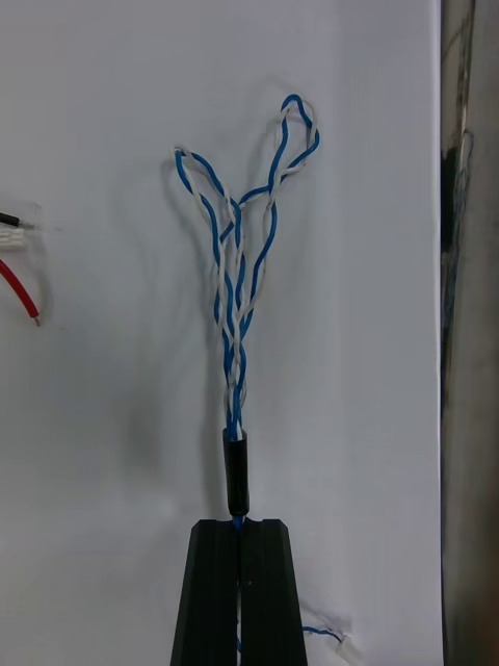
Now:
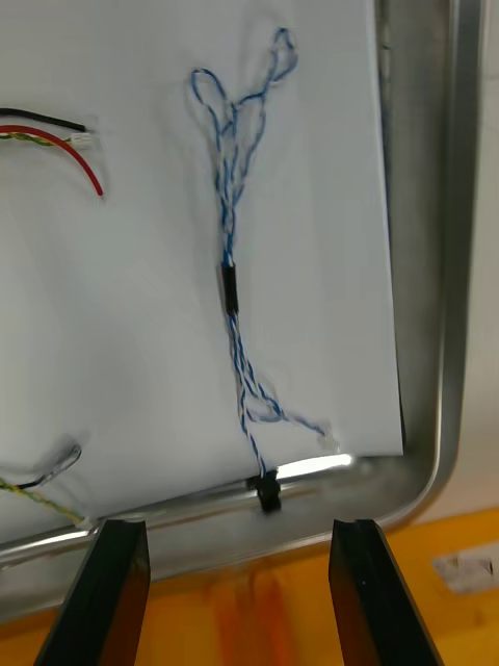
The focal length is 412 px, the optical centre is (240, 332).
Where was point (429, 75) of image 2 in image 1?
out of view
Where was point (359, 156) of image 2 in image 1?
[407, 278]
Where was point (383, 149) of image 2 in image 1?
[438, 270]
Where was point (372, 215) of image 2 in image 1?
[419, 354]
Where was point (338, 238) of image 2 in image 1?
[371, 382]
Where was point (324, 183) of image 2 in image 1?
[359, 311]
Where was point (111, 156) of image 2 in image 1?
[57, 259]
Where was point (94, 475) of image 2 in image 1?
out of view
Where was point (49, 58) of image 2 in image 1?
out of view
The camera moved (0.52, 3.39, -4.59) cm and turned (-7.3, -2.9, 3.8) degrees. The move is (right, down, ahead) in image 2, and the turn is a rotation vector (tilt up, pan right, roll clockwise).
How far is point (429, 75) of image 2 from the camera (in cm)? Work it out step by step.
Match in image 1: out of view, so can't triangulate
Estimated depth ≈ 12.6 cm
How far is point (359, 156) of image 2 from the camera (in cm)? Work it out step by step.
Match in image 1: (407, 278)
Lens distortion: small
Without the rotation = (407, 278) rotated by (7.3, 2.9, -3.8) degrees = (431, 209)
Parallax in x = 431 − 359 = 72 px
Pixels from centre = 431 − 240 = 191 px
Depth = (focal length × move right − pixels from centre × move ahead) / parallax = (412 × 0.52 − 191 × (-4.59)) / 72 = (214.24 − (-876.69)) / 72 = 1090.93 / 72 = 15.2 cm
